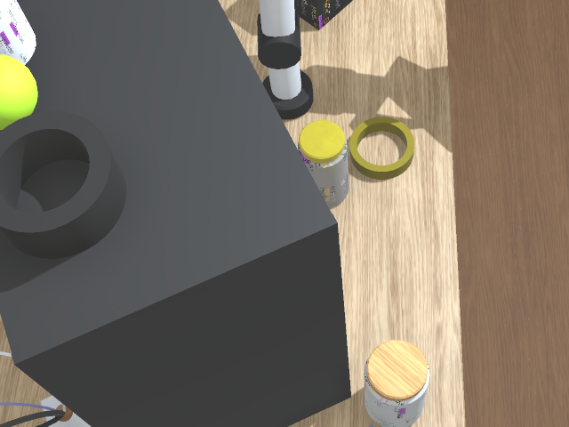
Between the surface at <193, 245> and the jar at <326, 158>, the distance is 49.4 centimetres.
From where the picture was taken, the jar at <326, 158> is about 114.3 centimetres away.
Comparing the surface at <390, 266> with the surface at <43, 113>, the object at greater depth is the surface at <390, 266>.
